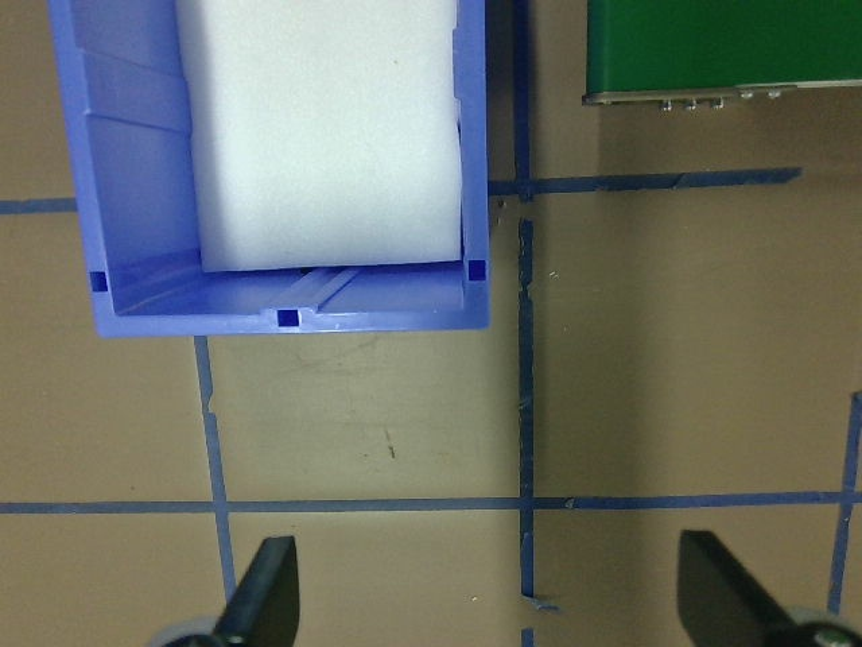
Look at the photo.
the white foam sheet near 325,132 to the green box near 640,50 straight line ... 0.19 meters
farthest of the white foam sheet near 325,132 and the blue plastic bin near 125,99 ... The white foam sheet
